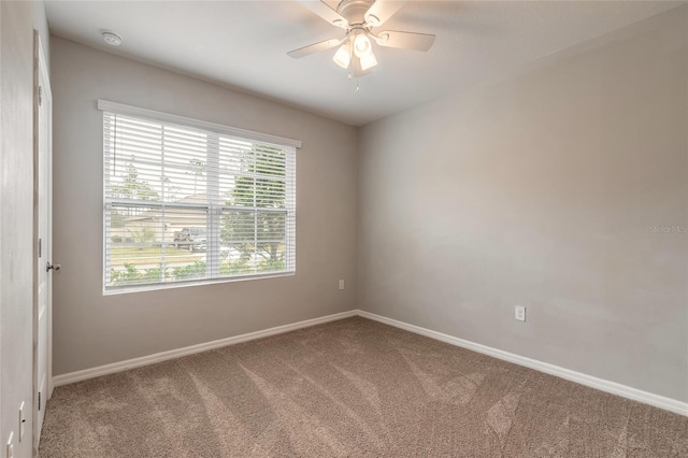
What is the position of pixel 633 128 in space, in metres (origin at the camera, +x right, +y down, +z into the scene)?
(1.97, -0.68, 2.31)

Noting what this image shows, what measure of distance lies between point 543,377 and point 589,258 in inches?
38.2

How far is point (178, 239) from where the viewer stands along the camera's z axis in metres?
2.98

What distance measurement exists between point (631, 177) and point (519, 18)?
1307 mm

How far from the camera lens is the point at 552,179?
106 inches

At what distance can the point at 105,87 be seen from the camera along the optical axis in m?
2.59

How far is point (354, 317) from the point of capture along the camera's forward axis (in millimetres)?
4281

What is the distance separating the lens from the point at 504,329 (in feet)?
9.77

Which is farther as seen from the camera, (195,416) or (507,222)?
(507,222)

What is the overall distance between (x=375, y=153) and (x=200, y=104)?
2.01 metres

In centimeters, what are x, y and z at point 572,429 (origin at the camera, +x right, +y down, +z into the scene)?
(131, 115, 196)

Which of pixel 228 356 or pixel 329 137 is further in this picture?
pixel 329 137

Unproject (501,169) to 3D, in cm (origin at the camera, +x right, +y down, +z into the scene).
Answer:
(140, -53, 302)

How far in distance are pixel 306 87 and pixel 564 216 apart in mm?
2472

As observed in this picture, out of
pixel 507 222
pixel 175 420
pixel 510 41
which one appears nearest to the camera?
pixel 175 420

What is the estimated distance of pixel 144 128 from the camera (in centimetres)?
278

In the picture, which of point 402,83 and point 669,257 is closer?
point 669,257

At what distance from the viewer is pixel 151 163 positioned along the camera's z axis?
9.18 ft

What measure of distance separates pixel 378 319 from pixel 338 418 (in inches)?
83.5

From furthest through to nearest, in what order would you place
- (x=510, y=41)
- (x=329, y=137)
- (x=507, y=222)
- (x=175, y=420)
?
(x=329, y=137), (x=507, y=222), (x=510, y=41), (x=175, y=420)

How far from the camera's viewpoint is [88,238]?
2.53 m

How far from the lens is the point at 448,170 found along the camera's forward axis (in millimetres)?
3414

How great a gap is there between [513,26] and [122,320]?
3562 millimetres
